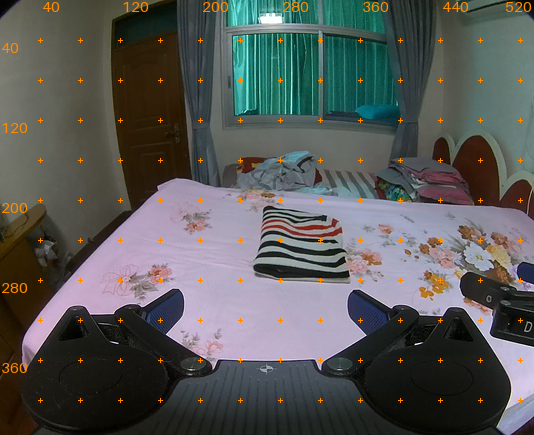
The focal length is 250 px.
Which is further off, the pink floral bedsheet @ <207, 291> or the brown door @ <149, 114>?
The brown door.
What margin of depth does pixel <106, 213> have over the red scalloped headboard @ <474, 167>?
About 0.84 metres.
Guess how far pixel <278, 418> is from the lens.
About 0.04 metres.
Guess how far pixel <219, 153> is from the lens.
About 2.18 metres.
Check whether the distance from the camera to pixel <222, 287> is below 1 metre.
Yes.
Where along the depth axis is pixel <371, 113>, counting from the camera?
About 2.04 metres.
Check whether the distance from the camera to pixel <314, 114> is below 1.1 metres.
No.
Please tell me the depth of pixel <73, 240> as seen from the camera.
About 1.76 metres.
